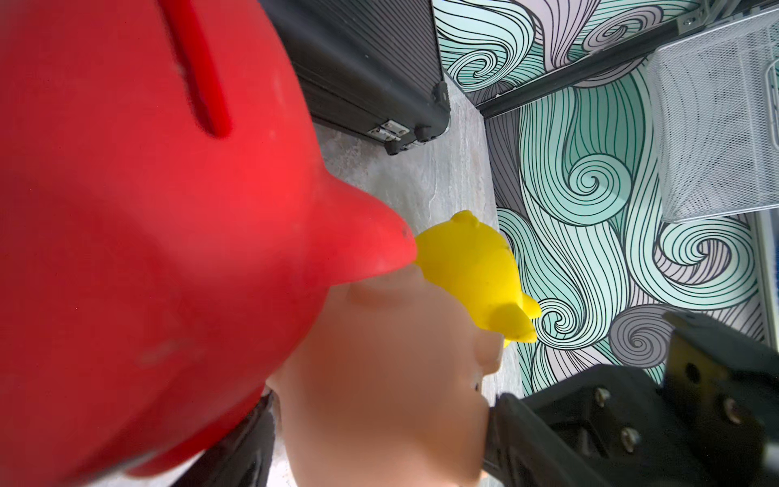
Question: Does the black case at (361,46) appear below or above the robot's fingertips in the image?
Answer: The black case at (361,46) appears above the robot's fingertips in the image.

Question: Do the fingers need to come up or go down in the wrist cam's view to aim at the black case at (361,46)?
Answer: Direction: up.

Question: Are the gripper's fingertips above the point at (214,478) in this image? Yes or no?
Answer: Yes.

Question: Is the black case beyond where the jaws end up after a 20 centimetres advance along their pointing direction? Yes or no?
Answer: No

